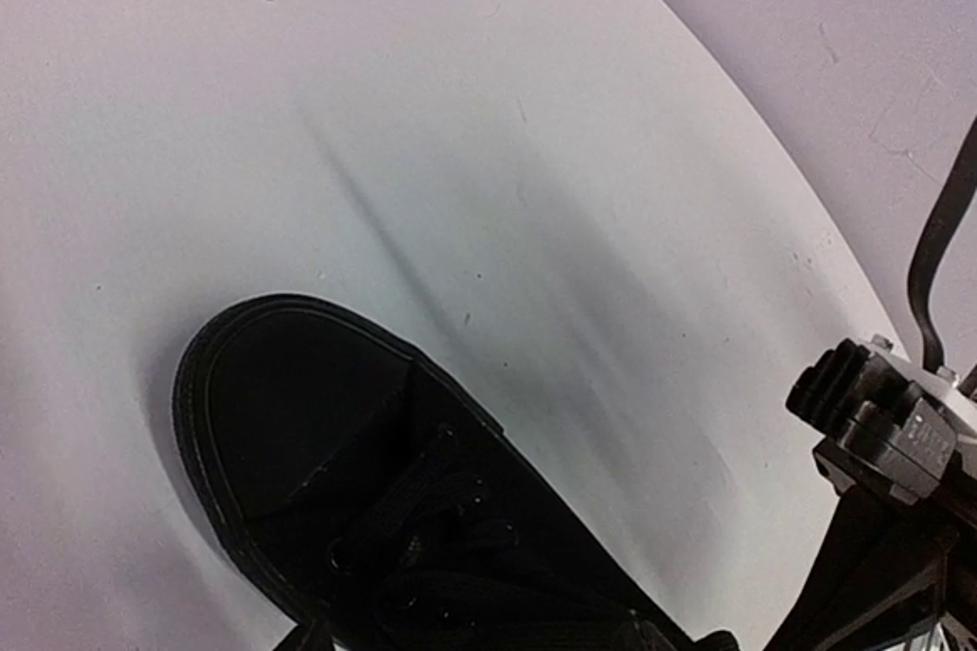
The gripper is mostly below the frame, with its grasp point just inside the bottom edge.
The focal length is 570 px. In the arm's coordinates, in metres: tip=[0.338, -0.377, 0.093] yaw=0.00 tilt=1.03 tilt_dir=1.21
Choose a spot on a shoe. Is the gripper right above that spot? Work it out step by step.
Shoe: at (363, 487)
Spot straight below the gripper: (385, 642)
Error right in the image: about -0.011 m
Error up in the image: about 0.038 m
Image right, in the arm's axes = (cos(yaw), sin(yaw)) = (cos(0.00), sin(0.00)) = (1.000, 0.000)
Image up, in the arm's axes = (-sin(yaw), cos(yaw)) = (0.000, 1.000)
Move = error right * image right + error up * image up = -0.011 * (1.000, 0.000) + 0.038 * (0.000, 1.000) = (-0.011, 0.038) m
New position = tip + move = (0.338, -0.377) + (-0.011, 0.038) = (0.327, -0.339) m
Distance to move = sqrt((-0.011)^2 + 0.038^2) = 0.040 m
Lined up (within 0.02 m)? 0.040 >= 0.02, so no
